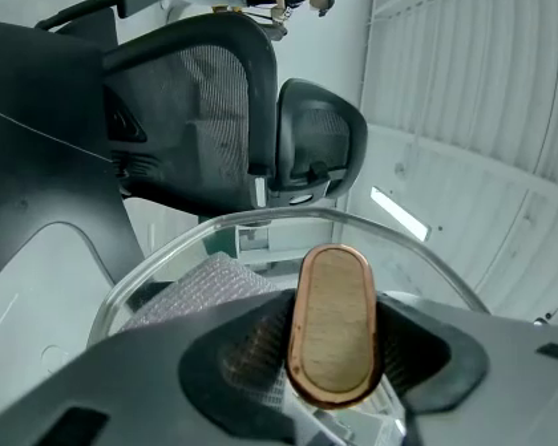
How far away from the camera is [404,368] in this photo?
7.1 cm

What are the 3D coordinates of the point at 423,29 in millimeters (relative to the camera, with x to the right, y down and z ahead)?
(1642, -2410, 1353)

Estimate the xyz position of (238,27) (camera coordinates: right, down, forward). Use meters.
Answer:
(-0.061, -0.214, 0.168)

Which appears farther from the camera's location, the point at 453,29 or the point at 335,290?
the point at 453,29

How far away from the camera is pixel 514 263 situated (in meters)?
0.95

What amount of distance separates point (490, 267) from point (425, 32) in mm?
2849

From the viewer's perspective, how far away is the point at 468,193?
53.58 inches

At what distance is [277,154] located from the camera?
1.028ft

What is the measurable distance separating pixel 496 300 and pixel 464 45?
2610 millimetres

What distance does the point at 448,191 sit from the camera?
160.8cm

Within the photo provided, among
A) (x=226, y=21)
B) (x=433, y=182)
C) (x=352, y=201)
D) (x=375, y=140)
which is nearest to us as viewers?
(x=226, y=21)

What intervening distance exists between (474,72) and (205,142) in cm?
235.0

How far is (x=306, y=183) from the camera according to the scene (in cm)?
35.5

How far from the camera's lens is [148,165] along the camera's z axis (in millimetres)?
457

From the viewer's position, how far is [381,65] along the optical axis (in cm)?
230.8

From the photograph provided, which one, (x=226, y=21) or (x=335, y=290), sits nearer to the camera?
(x=335, y=290)

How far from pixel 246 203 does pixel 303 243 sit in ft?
13.65

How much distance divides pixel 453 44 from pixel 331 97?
244.7 cm

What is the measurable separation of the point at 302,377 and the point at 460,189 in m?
2.27

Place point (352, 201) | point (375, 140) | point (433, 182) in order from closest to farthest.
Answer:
1. point (433, 182)
2. point (375, 140)
3. point (352, 201)

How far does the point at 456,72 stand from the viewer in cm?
115.2

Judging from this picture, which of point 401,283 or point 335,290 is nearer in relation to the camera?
point 335,290

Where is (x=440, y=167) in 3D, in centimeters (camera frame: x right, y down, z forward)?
(173.3, -57.1, 166.0)
